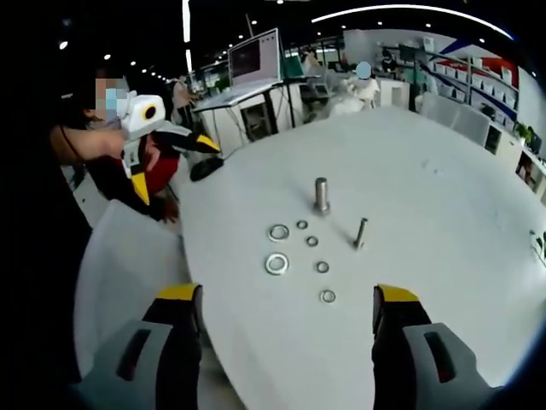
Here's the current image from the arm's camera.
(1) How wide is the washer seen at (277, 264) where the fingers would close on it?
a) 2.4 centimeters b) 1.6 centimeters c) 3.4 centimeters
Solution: c
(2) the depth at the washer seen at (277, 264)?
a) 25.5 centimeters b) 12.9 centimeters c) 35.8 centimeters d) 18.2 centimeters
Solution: a
